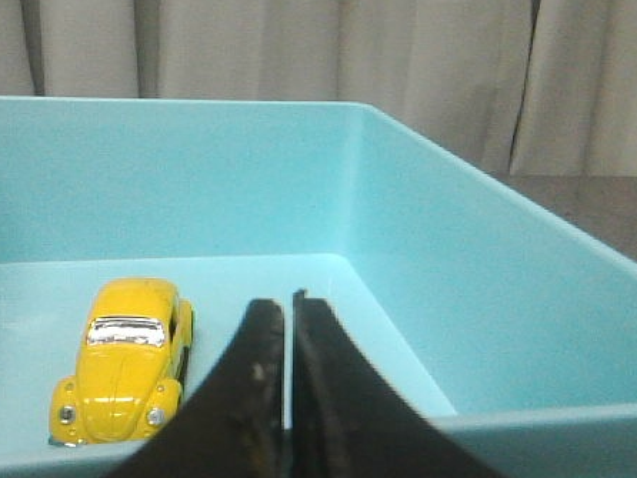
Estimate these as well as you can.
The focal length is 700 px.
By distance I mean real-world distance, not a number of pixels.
* **the spot at pixel x=332, y=136 → the spot at pixel x=366, y=46 length:** 24.3 centimetres
* **viewer distance to the spot at pixel x=332, y=136:** 41.9 centimetres
* **lens-to-spot at pixel x=514, y=266 distance:** 26.6 centimetres
